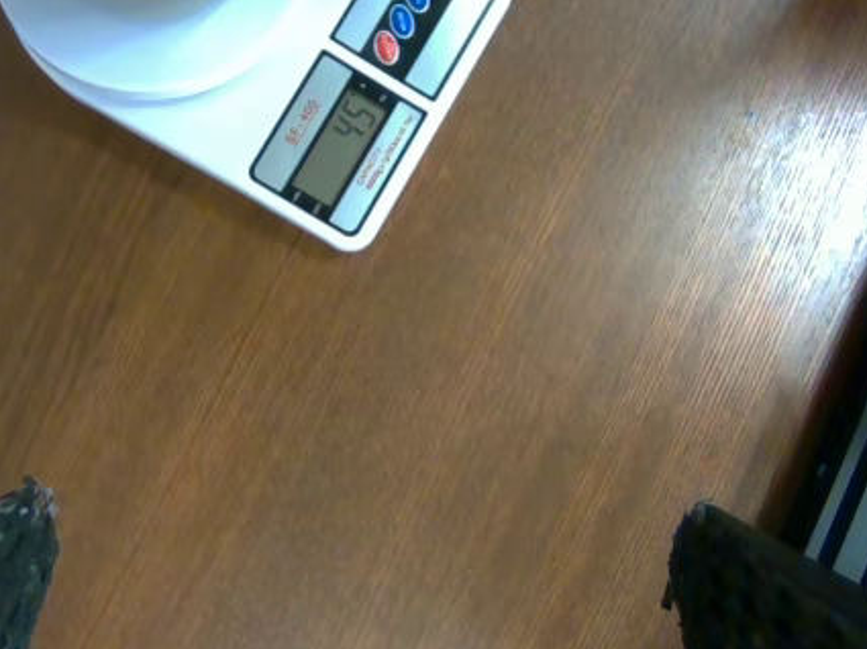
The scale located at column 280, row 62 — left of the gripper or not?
Yes
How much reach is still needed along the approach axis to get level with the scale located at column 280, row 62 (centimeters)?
Approx. 24 centimeters
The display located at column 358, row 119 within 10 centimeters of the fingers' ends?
No
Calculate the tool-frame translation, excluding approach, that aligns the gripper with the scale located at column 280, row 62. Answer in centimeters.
4 centimeters to the left, 4 centimeters up
